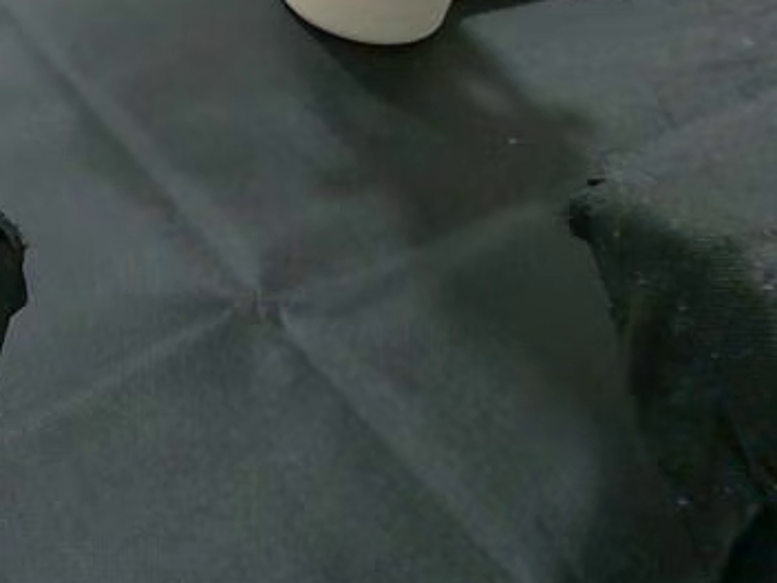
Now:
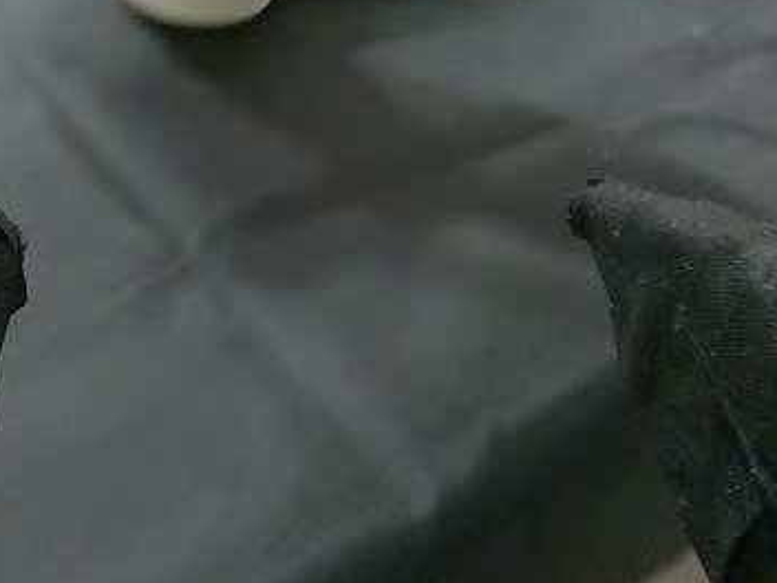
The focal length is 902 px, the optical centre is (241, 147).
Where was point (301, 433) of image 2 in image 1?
[403, 520]
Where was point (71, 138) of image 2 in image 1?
[108, 148]
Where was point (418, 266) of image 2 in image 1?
[504, 311]
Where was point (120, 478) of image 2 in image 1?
[205, 580]
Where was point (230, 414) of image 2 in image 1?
[322, 495]
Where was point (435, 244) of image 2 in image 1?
[519, 284]
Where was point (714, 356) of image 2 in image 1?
on the gripper
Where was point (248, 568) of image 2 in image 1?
out of view
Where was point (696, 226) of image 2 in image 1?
on the gripper
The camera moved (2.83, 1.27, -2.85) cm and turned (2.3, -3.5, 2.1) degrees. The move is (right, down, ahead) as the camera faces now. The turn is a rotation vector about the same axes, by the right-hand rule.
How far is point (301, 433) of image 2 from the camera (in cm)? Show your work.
Match in image 1: (403, 520)
Lens distortion: small
Without the rotation = (403, 520) rotated by (-2.3, 3.5, -2.1) degrees = (479, 561)
Shift in x = 479 - 301 = 178 px
Pixels from centre = 479 - 241 = 238 px
Depth = (focal length × move right - pixels from centre × move ahead) / shift = (902 × 2.83 - 238 × (-2.85)) / 178 = (2552.66 - (-678.3)) / 178 = 3230.96 / 178 = 18.2 cm
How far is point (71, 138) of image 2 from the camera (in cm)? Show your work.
Match in image 1: (108, 148)
Lens distortion: small
Without the rotation = (108, 148) rotated by (-2.3, 3.5, -2.1) degrees = (165, 188)
Shift in x = 165 - 71 = 94 px
Pixels from centre = 165 - 241 = -76 px
Depth = (focal length × move right - pixels from centre × move ahead) / shift = (902 × 2.83 - (-76) × (-2.85)) / 94 = (2552.66 - 216.6) / 94 = 2336.06 / 94 = 24.9 cm
